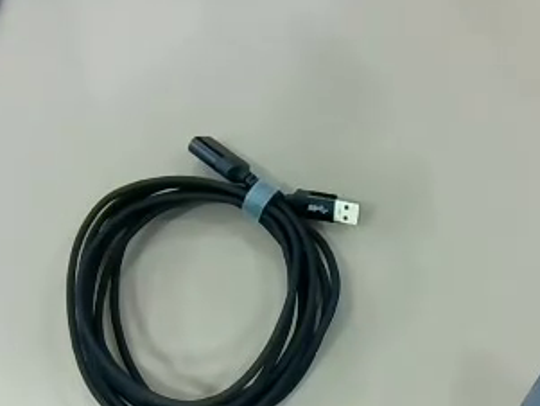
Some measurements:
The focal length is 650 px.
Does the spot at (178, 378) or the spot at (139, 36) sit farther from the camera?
The spot at (139, 36), it's more distant.

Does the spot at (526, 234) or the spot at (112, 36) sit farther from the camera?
The spot at (112, 36), it's more distant.

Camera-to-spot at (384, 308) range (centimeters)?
Depth: 31.3 cm.

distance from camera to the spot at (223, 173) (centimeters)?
33.2 cm or so.

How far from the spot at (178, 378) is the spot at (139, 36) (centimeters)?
approx 20.2 cm

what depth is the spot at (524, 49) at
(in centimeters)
Depth: 34.5 cm.

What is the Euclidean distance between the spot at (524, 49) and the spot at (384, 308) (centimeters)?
The distance is about 17.0 cm.

